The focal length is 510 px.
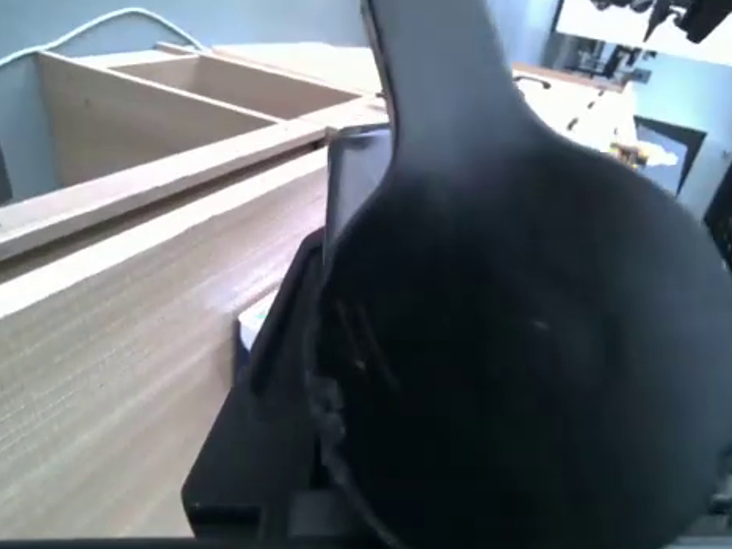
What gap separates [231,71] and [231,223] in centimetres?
75.1

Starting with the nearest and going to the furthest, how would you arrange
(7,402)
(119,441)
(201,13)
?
(7,402) < (119,441) < (201,13)

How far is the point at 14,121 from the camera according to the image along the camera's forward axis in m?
0.917

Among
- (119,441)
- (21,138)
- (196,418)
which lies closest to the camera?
(119,441)

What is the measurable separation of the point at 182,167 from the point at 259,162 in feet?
0.361

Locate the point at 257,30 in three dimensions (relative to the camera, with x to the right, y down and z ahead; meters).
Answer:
(-0.308, -0.697, 1.453)

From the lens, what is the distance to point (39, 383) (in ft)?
1.019

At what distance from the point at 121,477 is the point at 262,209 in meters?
0.251

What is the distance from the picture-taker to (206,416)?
50.8 centimetres

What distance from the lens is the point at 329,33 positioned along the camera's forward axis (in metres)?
1.800

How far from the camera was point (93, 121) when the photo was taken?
35.57 inches

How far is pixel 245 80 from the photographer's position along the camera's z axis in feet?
3.449

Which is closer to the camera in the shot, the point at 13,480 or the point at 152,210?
the point at 13,480

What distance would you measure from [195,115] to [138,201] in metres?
0.390

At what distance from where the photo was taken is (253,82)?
104.4 centimetres

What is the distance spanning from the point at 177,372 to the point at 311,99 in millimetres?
708

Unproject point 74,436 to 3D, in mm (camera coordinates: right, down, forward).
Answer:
(-201, 112, 354)

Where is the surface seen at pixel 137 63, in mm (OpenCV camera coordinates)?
(-452, -417, 1008)

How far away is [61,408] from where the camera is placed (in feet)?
1.098

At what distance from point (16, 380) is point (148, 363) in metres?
0.106

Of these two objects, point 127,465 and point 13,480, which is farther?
point 127,465

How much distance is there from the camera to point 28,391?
1.004ft

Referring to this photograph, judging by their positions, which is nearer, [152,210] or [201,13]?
[152,210]
